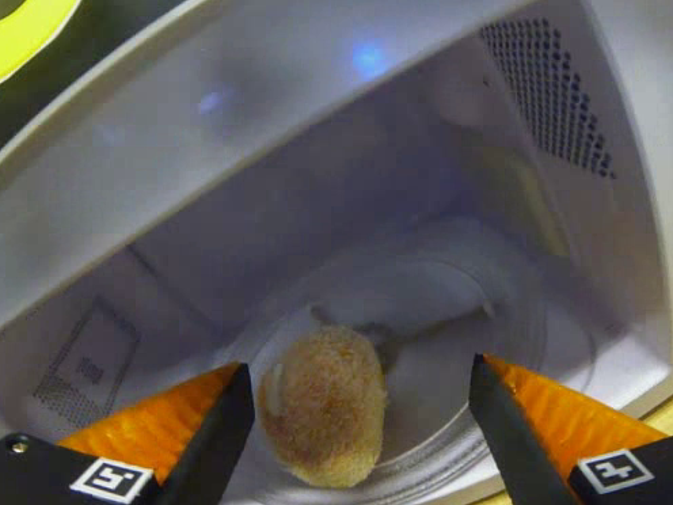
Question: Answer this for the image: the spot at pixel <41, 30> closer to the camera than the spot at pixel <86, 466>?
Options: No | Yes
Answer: No

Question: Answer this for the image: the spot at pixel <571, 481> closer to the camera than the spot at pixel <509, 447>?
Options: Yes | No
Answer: Yes

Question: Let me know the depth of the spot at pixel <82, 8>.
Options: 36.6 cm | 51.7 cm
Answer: 36.6 cm

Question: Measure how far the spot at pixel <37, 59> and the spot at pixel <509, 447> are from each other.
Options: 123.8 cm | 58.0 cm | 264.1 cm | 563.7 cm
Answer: 58.0 cm

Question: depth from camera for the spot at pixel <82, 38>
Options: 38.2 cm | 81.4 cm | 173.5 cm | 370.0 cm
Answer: 38.2 cm

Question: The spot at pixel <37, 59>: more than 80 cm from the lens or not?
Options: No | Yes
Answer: No

